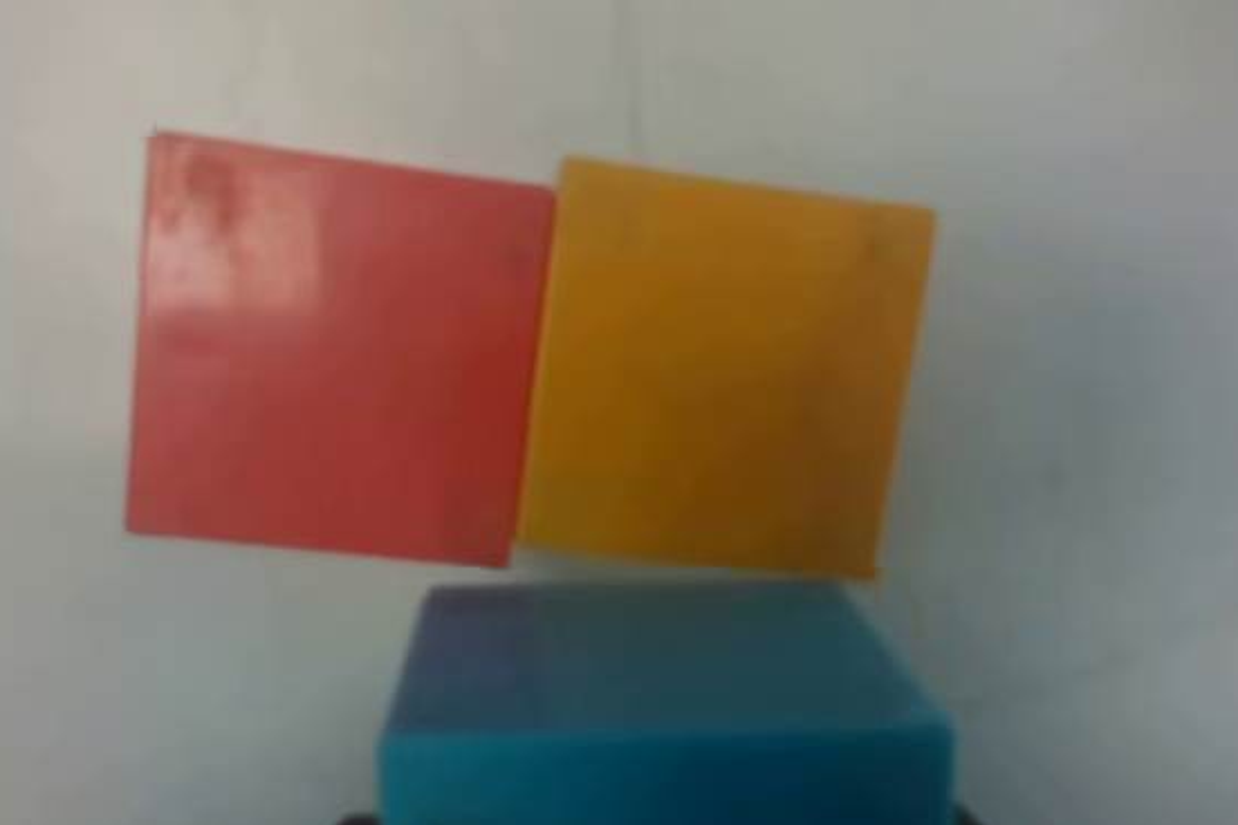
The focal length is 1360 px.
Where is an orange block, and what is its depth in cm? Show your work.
Pixel: (730, 323)
Endpoints: (696, 564), (750, 187)
Apparent size = sqrt((750 - 696)^2 + (564 - 187)^2) = 381 px
Actual size ≈ 4.0 cm
Distance = focal length * actual size / apparent size = 1360 * 4.0 / 381 = 14.3 cm
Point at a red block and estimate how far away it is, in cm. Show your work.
Pixel: (342, 308)
Endpoints: (139, 332), (532, 369)
Apparent size = sqrt((532 - 139)^2 + (369 - 332)^2) = 395 px
Actual size ≈ 4.0 cm
Distance = focal length * actual size / apparent size = 1360 * 4.0 / 395 = 13.8 cm
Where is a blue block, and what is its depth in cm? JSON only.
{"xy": [669, 799], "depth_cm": 10.9}
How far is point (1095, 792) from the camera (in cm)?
20.1
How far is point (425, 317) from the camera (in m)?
0.141
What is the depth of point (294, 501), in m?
0.142
